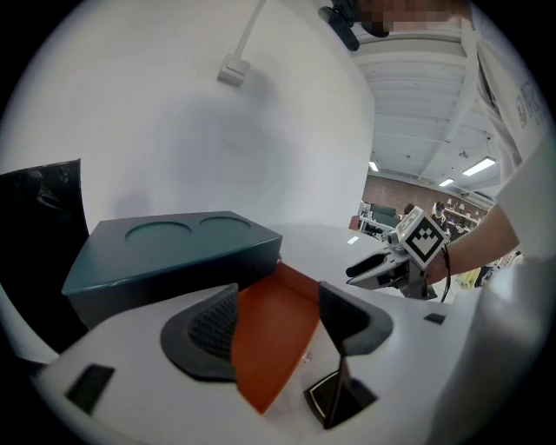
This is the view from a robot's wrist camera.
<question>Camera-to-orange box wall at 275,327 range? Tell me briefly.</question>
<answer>0.177 meters, roughly.</answer>
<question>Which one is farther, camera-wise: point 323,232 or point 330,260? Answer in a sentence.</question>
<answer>Point 323,232 is further.</answer>
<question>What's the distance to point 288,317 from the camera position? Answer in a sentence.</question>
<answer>It's about 0.198 meters away.</answer>
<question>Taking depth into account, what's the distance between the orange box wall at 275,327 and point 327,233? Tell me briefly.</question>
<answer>Around 0.568 meters, point to point.</answer>
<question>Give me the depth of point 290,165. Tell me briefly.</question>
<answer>Estimated at 0.594 meters.</answer>
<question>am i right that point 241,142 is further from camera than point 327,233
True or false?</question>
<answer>False</answer>
